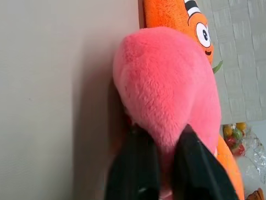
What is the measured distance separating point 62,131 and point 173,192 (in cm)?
4.8

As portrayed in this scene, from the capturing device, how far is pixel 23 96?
0.076 meters

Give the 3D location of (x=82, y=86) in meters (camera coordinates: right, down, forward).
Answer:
(-0.023, -0.006, 0.100)

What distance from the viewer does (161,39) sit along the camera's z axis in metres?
0.094

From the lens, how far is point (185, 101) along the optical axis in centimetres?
7.6

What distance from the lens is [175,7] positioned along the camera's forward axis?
18.4 cm

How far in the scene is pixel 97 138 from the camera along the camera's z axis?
10.1cm

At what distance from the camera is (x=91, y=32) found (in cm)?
11.6

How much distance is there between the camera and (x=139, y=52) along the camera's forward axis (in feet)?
0.286

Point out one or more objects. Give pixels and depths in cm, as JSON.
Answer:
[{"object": "pink plush", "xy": [166, 84], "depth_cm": 7.7}]

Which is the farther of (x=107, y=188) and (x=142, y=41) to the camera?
(x=142, y=41)

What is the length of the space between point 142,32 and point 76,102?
0.139ft

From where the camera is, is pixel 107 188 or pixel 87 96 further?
pixel 87 96

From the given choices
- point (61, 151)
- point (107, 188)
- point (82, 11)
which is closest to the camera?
point (107, 188)

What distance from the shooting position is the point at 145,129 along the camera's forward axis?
0.242ft

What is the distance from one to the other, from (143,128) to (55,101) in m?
0.037

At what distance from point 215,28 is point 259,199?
0.541 m

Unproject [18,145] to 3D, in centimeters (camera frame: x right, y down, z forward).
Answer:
(-3.7, 1.5, 7.1)
